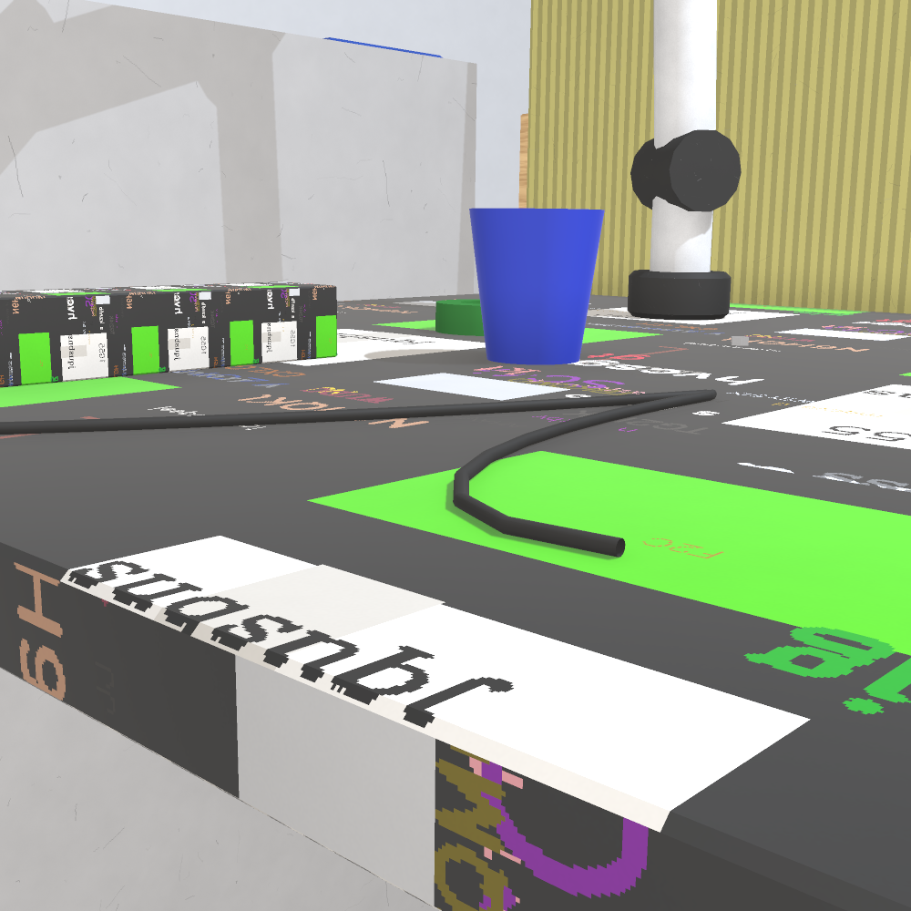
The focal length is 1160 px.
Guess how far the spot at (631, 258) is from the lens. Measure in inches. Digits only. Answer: 45.3
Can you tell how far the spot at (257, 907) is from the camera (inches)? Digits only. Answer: 47.1
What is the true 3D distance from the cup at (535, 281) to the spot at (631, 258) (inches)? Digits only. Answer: 23.9
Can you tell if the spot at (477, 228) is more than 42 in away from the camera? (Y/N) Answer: N
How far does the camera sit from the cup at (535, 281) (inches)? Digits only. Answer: 22.4
